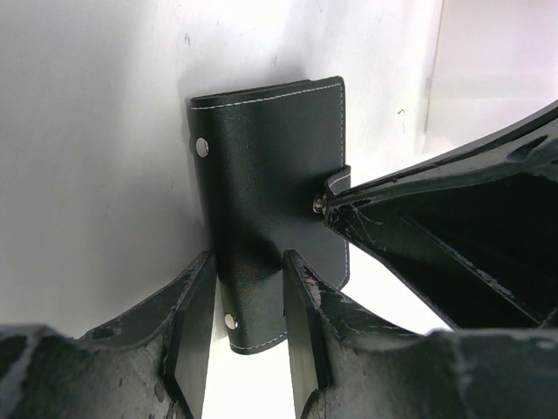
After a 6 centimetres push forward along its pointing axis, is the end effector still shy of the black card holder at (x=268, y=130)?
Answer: no
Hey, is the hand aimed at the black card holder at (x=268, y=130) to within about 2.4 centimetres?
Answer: no
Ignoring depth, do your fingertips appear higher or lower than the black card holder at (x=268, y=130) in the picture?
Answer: lower
